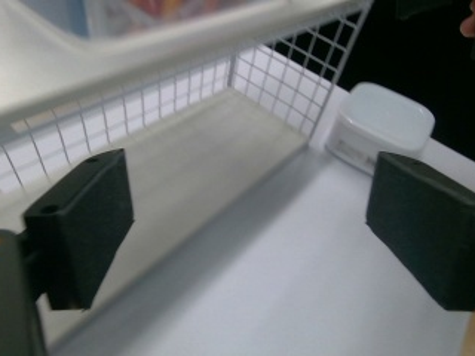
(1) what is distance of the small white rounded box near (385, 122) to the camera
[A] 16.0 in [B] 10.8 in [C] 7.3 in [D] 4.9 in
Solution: [A] 16.0 in
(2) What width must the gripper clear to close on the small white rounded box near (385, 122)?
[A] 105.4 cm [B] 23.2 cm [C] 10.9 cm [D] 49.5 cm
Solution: [C] 10.9 cm
